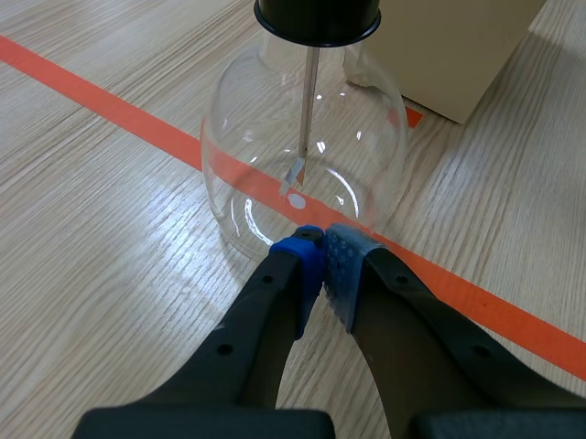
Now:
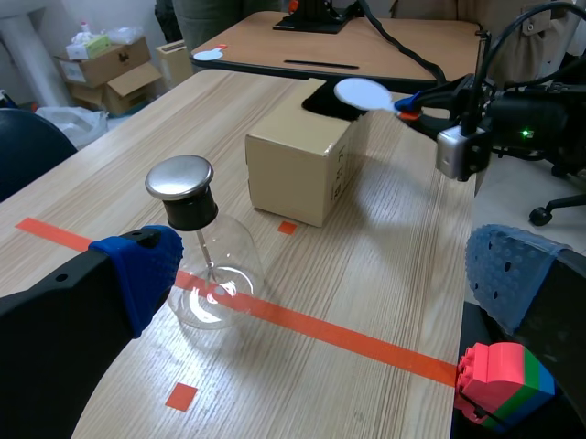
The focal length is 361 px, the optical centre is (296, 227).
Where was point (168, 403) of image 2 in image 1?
hidden
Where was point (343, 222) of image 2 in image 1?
[498, 124]
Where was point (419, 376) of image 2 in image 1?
out of view
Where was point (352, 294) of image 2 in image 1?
[522, 246]
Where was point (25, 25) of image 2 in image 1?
out of view
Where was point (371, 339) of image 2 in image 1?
[565, 337]
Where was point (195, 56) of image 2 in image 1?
out of view
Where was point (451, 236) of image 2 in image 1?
out of view
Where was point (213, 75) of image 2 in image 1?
out of view
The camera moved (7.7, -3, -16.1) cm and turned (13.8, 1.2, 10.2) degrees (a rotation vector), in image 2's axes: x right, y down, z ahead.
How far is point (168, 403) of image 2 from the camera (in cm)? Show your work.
In image 1: hidden, so can't triangulate
Estimated depth ≈ 29.3 cm
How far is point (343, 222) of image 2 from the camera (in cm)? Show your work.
In image 1: (498, 124)
Lens distortion: small
With the camera's turn undone = (498, 124) rotated by (-13.8, -1.2, -10.2) degrees = (466, 183)
Parallax in x = 466 - 343 = 123 px
Pixels from centre = 466 - 296 = 170 px
Depth = (focal length × move right - pixels from centre × move ahead) / parallax = (361 × 7.7 - 170 × (-16.1)) / 123 = (2779.7 - (-2737)) / 123 = 5516.7 / 123 = 44.9 cm
